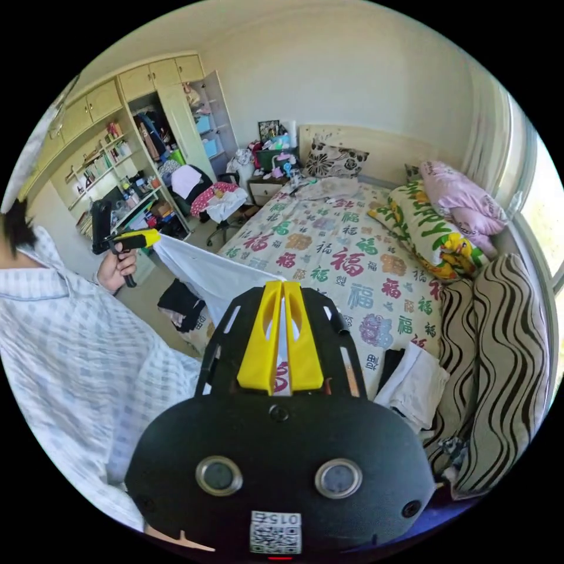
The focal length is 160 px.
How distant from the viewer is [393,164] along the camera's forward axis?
43.57 inches

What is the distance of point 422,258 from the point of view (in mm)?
691

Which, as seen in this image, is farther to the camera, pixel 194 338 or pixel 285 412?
pixel 194 338

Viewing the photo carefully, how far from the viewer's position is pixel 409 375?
1.474ft

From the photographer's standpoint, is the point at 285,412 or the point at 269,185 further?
the point at 269,185

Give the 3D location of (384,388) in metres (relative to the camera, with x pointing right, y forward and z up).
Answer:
(0.370, 0.463, -0.370)

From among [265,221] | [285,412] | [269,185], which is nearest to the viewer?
[285,412]

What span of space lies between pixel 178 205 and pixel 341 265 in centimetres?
231.1

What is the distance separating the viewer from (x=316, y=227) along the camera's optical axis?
107.2 cm

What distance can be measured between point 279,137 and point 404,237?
5.231ft

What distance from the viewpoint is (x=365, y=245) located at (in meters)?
0.913

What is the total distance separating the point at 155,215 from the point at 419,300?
2.866 metres

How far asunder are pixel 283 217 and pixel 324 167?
0.737 metres

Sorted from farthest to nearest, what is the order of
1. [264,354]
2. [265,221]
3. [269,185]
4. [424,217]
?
[269,185] > [265,221] > [424,217] > [264,354]

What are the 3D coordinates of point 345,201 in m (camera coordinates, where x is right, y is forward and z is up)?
(0.518, 1.208, 0.706)

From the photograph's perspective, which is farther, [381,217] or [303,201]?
[303,201]

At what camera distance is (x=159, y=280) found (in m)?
1.707

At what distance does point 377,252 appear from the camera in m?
0.870

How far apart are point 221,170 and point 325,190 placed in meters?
1.914

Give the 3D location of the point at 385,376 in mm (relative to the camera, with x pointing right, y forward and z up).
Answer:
(401, 511, -351)

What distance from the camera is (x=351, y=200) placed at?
120.6cm

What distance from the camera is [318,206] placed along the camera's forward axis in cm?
121.4

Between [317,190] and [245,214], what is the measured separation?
3.269ft
